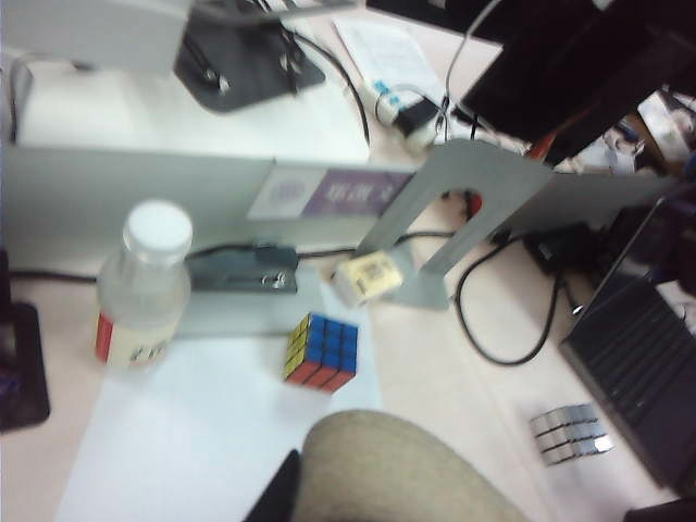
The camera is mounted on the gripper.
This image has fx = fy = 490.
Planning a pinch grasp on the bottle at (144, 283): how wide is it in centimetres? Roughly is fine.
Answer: 7 cm.
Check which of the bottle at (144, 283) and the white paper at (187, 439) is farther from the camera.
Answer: The white paper.
